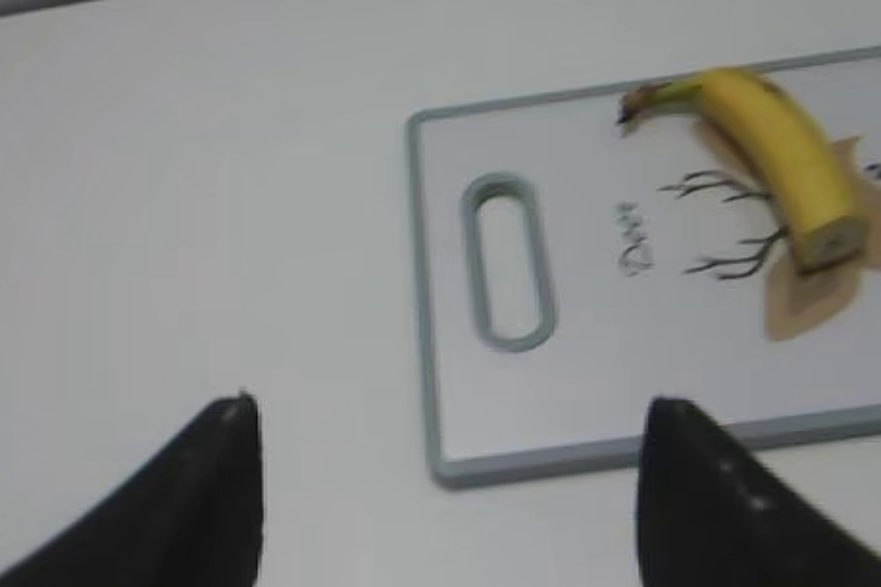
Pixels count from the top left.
1. Would you need to slide right to line up with the banana?
yes
2. After a 9.6 inches push forward along its pointing axis, is the end effector still shy of the banana?
yes
